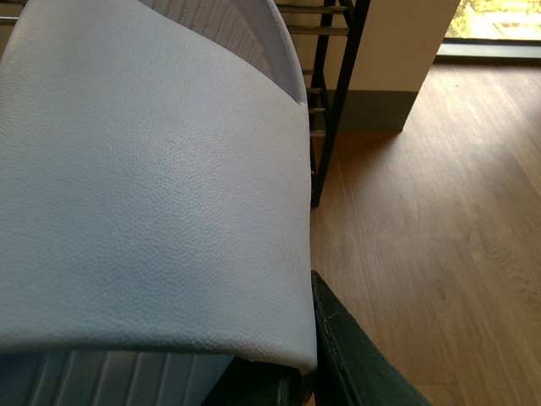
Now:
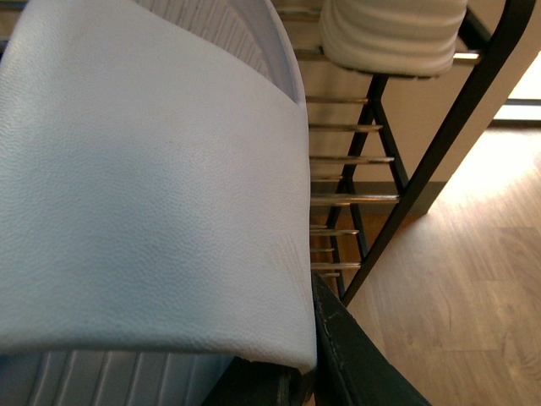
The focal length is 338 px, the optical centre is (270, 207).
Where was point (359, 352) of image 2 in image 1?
on the gripper
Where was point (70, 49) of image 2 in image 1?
moved
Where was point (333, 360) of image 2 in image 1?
on the gripper
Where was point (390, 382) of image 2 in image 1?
on the gripper
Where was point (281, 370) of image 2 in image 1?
on the gripper
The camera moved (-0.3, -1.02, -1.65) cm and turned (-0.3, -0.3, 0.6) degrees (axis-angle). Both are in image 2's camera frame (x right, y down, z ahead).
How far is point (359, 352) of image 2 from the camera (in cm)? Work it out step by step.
Match in image 1: it moves with the camera, so can't triangulate
Estimated depth ≈ 6.6 cm
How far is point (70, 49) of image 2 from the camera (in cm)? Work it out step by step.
Match in image 1: it moved, so can't triangulate
Estimated depth ≈ 6.5 cm
